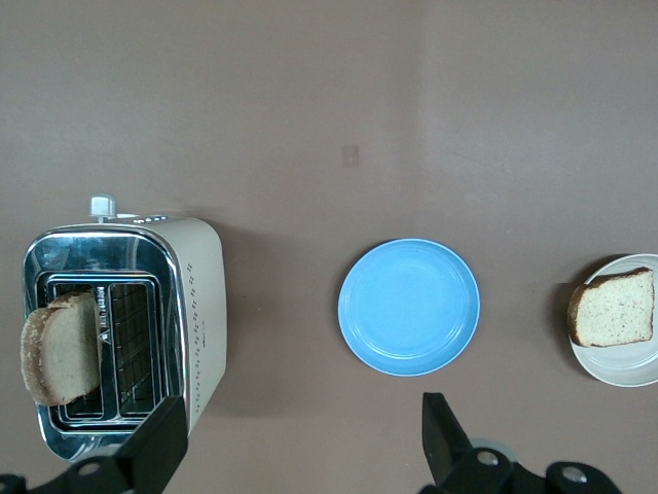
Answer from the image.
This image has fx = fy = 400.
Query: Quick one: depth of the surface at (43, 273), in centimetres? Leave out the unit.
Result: 37.6
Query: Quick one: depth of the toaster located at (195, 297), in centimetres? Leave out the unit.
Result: 42.2
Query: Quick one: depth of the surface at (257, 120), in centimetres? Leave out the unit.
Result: 53.3
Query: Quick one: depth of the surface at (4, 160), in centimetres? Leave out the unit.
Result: 53.2
